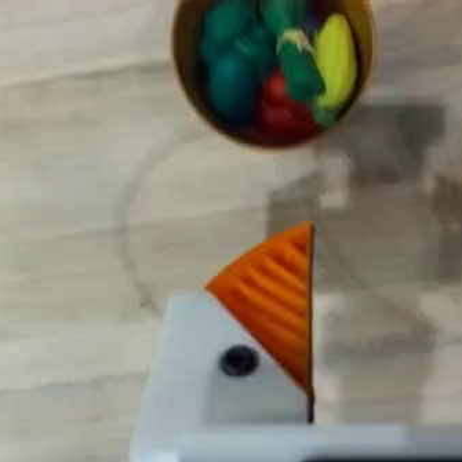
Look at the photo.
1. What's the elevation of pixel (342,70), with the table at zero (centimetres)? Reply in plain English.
Measured up from the table, pixel (342,70) is at 9.3 centimeters.
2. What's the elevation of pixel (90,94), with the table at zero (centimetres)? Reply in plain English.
Measured up from the table, pixel (90,94) is at 0.0 centimeters.
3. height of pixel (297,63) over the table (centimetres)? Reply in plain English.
Relative to the table, the height of pixel (297,63) is 10.0 centimeters.
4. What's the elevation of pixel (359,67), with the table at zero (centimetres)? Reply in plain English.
Relative to the table, the height of pixel (359,67) is 8.3 centimeters.
